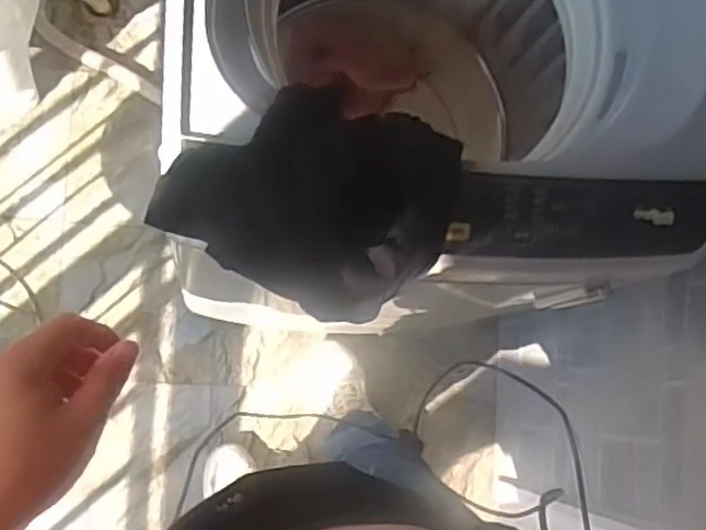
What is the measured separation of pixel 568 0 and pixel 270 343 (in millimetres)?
805

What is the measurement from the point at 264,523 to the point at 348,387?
0.825m

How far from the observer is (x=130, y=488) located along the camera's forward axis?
1.315m

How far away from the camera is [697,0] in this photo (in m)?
0.709

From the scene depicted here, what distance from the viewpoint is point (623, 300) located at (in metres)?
1.043

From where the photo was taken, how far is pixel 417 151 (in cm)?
62.4

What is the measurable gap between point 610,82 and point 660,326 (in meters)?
0.336

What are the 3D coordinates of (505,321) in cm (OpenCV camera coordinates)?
(29.1, 11.1, 146.6)

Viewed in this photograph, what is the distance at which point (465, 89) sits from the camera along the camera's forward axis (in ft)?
3.691

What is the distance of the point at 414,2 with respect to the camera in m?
1.050

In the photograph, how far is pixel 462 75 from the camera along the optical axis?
3.662 ft

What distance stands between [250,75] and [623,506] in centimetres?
78.3

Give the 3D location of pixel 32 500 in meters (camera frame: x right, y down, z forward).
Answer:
(-0.156, 0.114, 0.343)

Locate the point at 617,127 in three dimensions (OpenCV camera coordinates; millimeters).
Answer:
(245, -126, 736)

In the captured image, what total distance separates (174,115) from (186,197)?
0.066 m

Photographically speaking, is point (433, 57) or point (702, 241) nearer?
point (702, 241)

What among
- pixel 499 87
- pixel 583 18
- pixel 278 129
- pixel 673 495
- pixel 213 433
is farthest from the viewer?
pixel 213 433

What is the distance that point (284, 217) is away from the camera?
0.582 metres

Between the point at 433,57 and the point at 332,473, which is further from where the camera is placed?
the point at 433,57

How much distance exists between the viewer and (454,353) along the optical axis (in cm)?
144.3

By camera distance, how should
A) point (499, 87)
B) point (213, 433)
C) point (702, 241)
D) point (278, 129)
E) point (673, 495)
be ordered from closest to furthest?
point (278, 129) → point (702, 241) → point (673, 495) → point (499, 87) → point (213, 433)

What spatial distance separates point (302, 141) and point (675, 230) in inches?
13.66

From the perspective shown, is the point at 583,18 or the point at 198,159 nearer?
the point at 198,159
